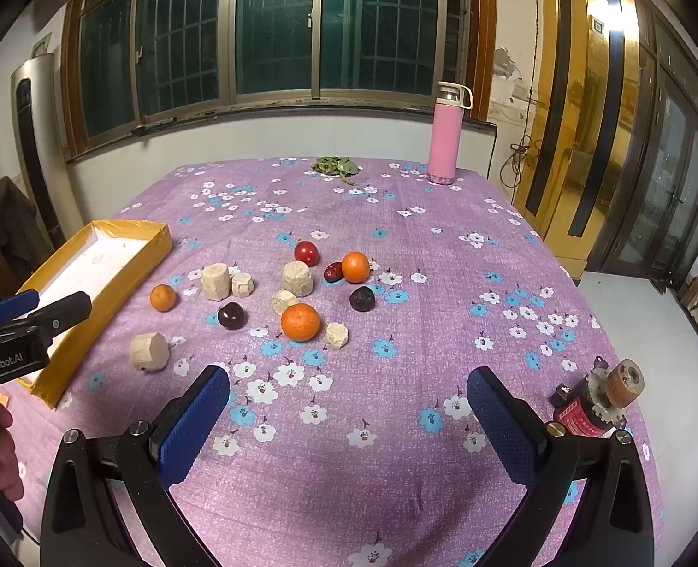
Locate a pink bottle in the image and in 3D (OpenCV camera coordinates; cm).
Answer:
(444, 140), at (21.0, -31.2, 54.0)

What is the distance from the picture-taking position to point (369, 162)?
0.690 meters

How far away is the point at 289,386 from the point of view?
222mm

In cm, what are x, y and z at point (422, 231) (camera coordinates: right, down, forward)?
(11.3, -8.0, 42.3)

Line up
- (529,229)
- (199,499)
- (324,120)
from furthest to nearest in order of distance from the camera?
(324,120), (529,229), (199,499)

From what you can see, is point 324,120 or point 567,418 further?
point 324,120

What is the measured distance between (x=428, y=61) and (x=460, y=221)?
1219 millimetres

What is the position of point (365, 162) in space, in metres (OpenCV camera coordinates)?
(0.043, -0.319, 0.696)

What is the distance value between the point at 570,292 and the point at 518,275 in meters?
0.088

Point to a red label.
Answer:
(580, 420)

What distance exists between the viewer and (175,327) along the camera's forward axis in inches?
10.23

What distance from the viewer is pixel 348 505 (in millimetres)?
146

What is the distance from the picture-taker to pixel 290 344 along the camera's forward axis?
10.07 inches

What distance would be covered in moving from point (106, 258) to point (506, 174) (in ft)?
5.426

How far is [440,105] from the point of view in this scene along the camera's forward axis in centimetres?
49.9

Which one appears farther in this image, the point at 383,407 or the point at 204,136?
the point at 204,136

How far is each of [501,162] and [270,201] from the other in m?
1.311

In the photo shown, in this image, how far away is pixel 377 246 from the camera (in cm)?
38.6

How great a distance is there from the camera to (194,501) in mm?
134
